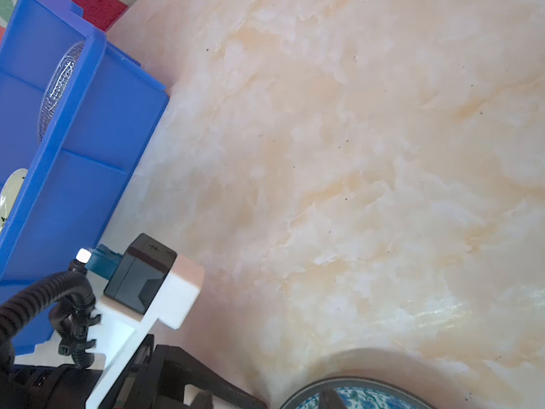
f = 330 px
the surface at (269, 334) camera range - 10 in
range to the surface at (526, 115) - 7 in
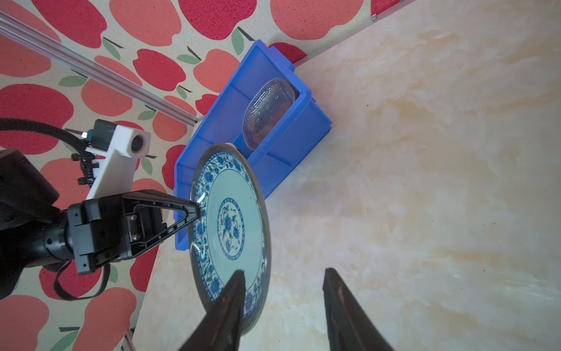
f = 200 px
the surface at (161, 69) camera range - 24 in
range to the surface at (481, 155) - 8 in
